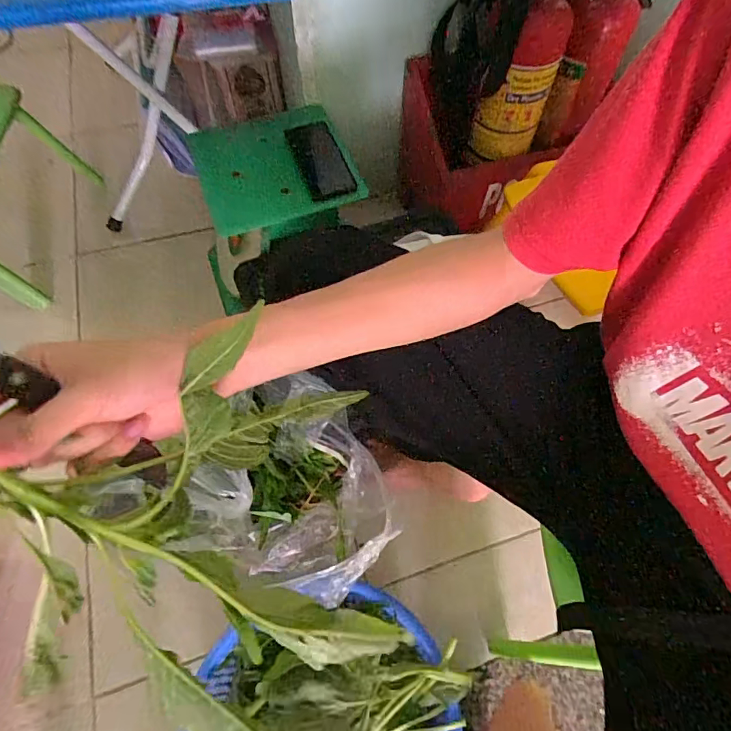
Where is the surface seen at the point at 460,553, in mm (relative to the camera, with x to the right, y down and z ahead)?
(156, 304, 773)

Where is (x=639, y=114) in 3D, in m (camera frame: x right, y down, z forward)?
(0.150, -0.137, 0.241)

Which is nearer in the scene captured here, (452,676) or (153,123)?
(452,676)

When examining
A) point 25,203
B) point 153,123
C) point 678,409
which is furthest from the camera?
point 25,203

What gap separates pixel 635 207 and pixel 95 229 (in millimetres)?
1394

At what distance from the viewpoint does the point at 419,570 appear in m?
0.763

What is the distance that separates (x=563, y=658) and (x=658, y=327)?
459mm

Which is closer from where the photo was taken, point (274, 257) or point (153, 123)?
point (274, 257)

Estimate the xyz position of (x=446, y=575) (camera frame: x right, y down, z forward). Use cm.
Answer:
(13.2, 33.4, 76.5)

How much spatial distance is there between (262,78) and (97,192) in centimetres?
52.8

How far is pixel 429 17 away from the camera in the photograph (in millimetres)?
957

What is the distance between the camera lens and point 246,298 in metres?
0.857

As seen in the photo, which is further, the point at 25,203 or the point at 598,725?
the point at 25,203

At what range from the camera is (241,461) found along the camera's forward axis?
339 millimetres

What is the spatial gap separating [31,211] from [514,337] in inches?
50.53

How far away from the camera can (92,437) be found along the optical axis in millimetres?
258

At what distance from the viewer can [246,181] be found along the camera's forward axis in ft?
2.487

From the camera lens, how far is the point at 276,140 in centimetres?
76.8

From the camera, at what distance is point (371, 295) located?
1.085ft

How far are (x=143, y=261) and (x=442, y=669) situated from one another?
1.004m

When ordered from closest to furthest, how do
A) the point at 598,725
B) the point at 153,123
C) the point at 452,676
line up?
the point at 452,676 < the point at 598,725 < the point at 153,123

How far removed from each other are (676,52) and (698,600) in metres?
0.414

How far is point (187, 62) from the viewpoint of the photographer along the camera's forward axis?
3.589 ft
